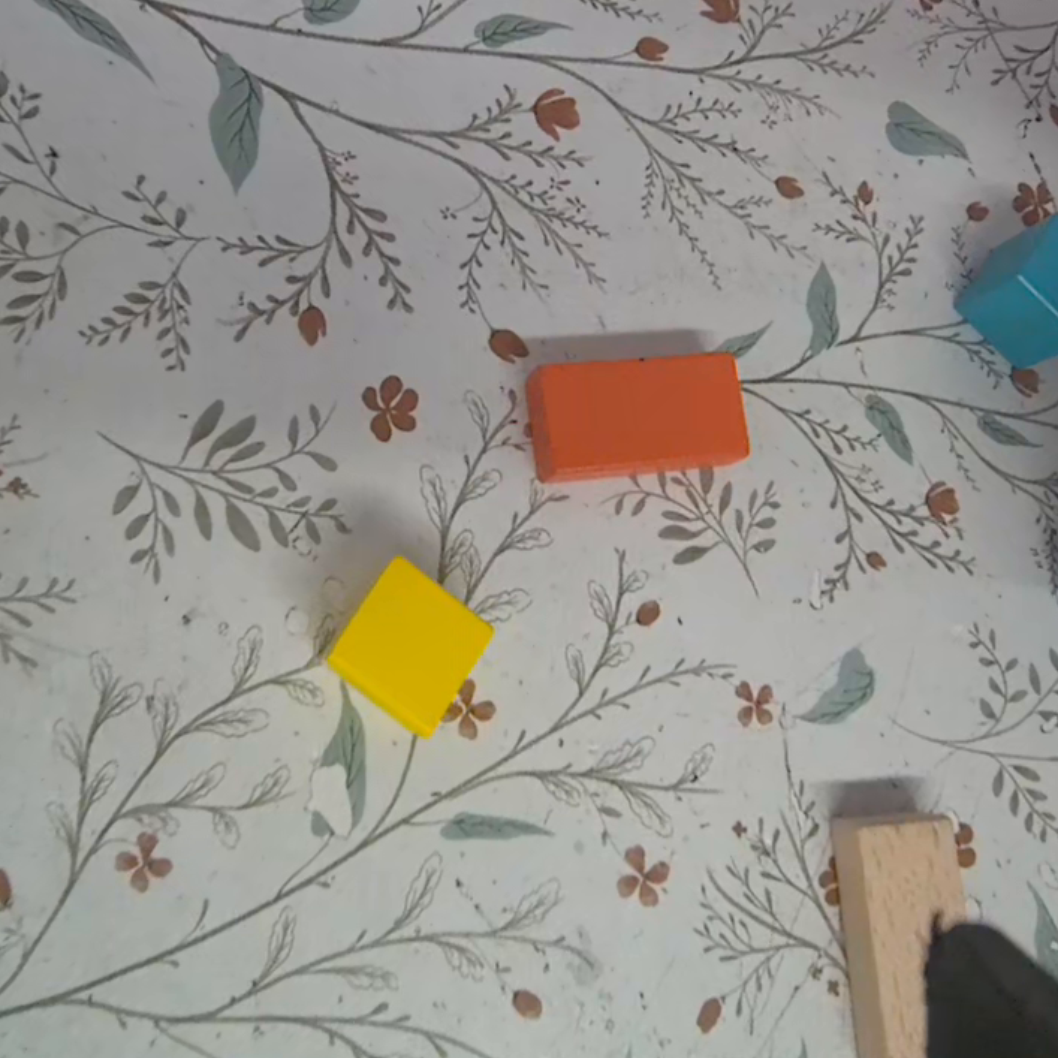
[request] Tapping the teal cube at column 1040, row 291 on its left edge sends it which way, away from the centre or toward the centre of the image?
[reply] Away from the centre.
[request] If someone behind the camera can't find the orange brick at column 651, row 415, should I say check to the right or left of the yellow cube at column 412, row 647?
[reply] Right.
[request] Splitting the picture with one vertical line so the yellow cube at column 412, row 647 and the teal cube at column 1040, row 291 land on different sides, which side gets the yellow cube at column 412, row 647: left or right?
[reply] Left.
